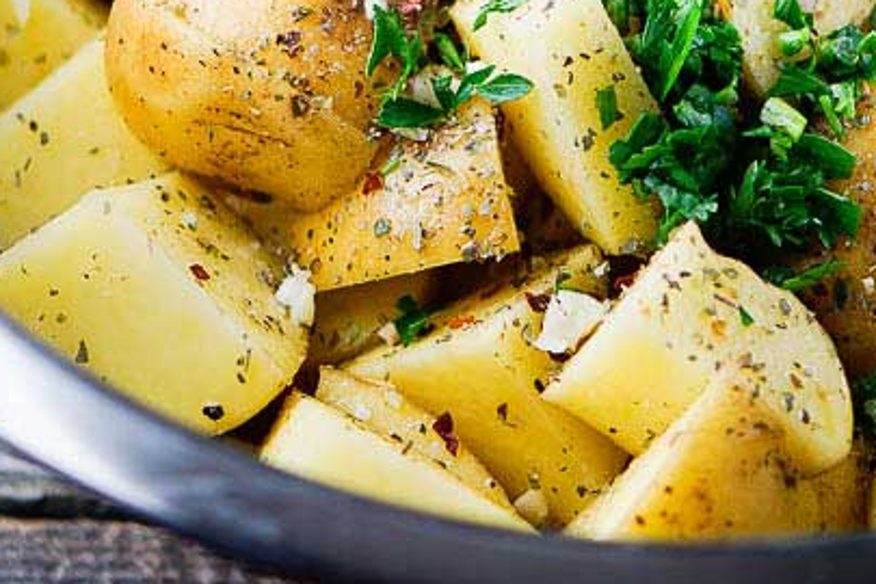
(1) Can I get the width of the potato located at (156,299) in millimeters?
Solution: 26 mm
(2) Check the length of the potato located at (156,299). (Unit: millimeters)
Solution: 37 mm
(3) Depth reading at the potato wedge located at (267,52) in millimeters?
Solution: 392 mm
